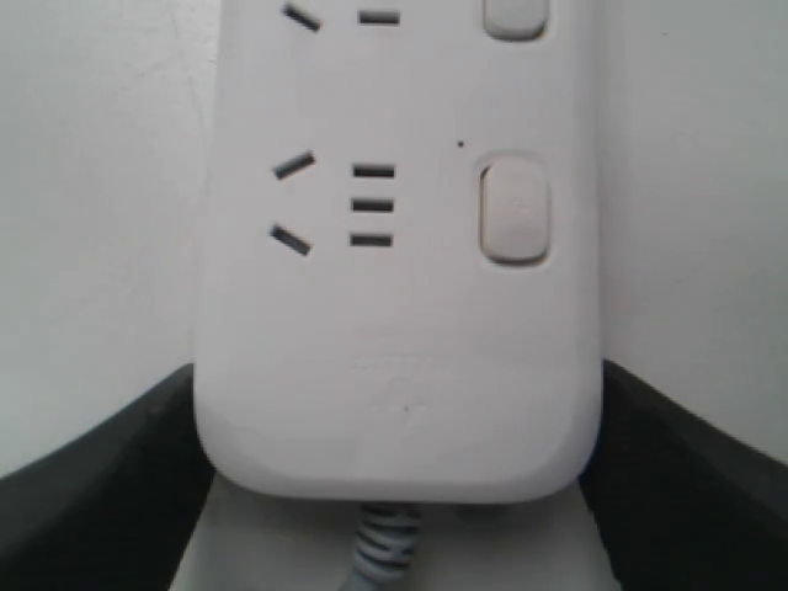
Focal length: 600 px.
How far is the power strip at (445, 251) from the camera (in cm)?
10.3
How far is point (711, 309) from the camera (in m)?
0.14
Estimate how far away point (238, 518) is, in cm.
12.5
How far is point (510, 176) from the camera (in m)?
0.10
